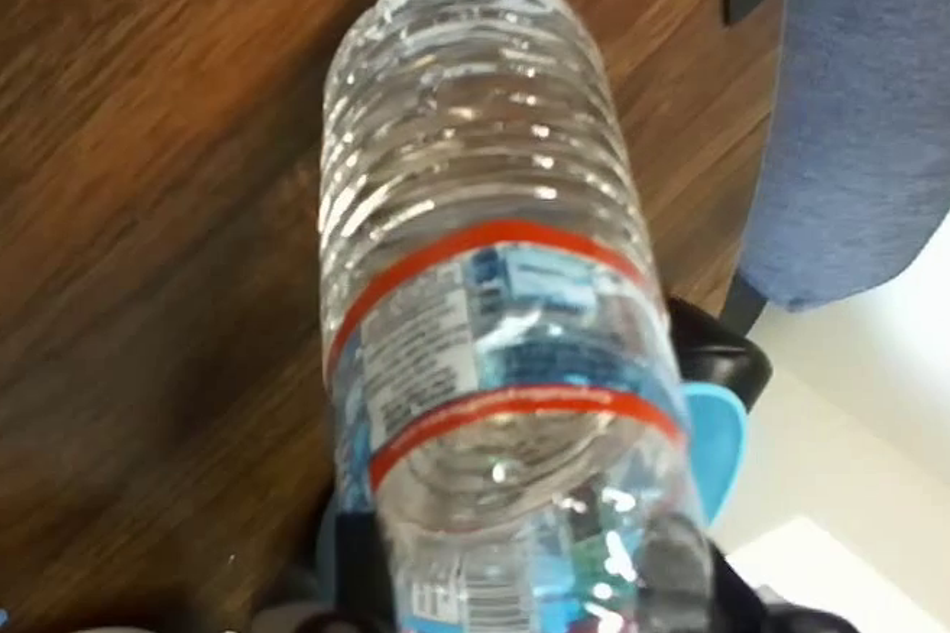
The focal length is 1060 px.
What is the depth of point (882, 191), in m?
1.391
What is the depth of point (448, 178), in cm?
18.8
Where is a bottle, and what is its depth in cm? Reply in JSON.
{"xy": [503, 383], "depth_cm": 16.0}
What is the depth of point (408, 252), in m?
0.182
